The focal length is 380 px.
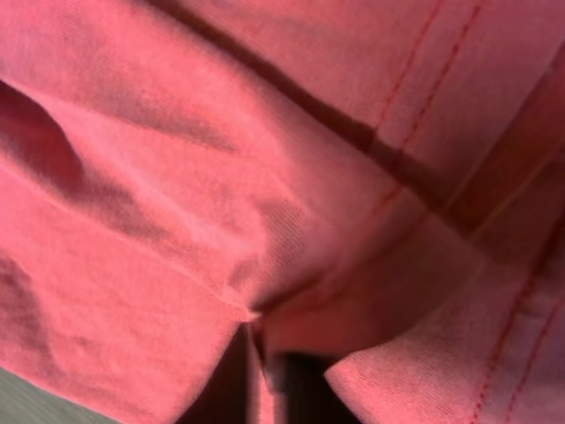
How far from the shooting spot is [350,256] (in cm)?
9.2

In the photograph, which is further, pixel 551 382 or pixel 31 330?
pixel 31 330

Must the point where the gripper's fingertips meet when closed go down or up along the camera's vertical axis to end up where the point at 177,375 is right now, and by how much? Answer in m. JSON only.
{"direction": "down", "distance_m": 0.022}

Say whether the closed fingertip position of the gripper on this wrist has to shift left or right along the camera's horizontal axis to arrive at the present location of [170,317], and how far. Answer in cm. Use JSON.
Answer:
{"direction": "left", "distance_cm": 3.2}

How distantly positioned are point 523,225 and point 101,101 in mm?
106

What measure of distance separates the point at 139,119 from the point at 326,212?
0.06 m

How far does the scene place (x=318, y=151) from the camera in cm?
8.6

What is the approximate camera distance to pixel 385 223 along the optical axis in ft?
0.28

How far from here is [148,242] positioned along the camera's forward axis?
115 mm

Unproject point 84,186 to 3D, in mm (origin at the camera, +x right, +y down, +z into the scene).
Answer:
(-63, -8, 118)

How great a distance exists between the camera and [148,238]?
114 millimetres

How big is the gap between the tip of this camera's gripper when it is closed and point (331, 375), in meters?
0.02

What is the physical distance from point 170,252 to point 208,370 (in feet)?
0.14

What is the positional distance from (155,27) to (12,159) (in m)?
0.07

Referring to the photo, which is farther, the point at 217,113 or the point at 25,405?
the point at 25,405

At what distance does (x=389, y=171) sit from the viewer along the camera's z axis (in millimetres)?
84

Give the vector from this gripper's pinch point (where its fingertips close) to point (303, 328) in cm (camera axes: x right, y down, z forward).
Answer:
(1.0, -0.5, 0.4)

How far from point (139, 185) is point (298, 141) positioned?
0.169 ft

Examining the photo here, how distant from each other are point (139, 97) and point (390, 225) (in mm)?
71

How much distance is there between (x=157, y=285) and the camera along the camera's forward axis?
122 mm

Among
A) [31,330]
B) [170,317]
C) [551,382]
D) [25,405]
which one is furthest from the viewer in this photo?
[25,405]

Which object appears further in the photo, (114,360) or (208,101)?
(114,360)

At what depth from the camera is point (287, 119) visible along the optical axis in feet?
0.28

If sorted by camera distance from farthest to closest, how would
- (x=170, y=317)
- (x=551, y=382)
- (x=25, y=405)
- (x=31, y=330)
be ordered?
1. (x=25, y=405)
2. (x=31, y=330)
3. (x=170, y=317)
4. (x=551, y=382)

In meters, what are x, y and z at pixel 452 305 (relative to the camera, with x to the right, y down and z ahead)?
(0.038, 0.021, 0.087)

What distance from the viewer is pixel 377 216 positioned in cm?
8.6

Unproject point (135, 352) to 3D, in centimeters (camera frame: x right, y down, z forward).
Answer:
(-5.3, 5.1, 13.5)
